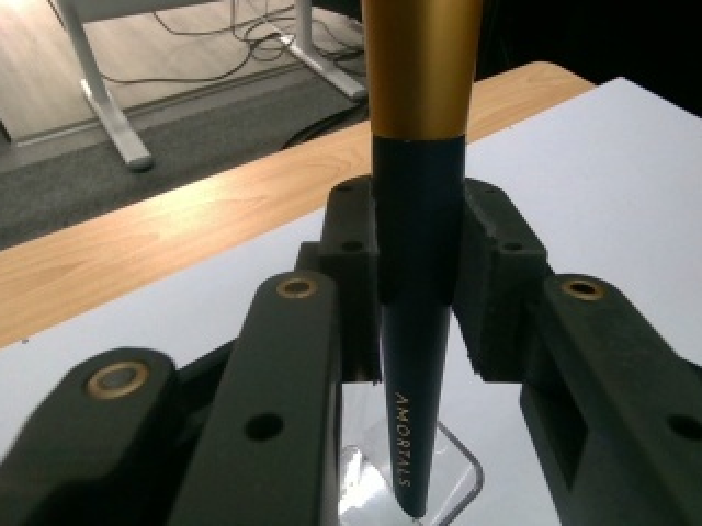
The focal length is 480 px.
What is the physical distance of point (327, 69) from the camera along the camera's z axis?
69.73 inches

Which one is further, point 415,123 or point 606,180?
point 606,180

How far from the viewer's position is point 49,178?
1325 millimetres

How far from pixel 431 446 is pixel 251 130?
1521 mm

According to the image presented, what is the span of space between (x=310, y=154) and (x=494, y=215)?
0.35 meters

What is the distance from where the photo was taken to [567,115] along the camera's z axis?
0.45 metres

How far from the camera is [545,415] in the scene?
0.07 m

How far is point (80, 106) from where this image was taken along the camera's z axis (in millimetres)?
1555

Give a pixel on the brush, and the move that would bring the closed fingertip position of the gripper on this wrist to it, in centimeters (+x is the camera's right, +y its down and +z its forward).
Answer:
(420, 250), offset (0.2, 0.2, -0.7)

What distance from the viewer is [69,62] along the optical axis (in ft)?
5.69

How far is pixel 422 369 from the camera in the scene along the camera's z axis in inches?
4.59

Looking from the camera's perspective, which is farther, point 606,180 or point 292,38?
point 292,38

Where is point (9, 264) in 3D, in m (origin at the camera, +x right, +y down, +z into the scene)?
(-0.223, 0.001, 0.328)

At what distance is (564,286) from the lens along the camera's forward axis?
75mm

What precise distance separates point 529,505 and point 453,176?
191 millimetres

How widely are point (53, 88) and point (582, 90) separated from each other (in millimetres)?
1672

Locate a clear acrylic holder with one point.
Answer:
[453,485]

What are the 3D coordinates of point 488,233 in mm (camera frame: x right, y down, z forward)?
(25, -5, 86)

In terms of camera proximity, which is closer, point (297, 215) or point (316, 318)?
point (316, 318)
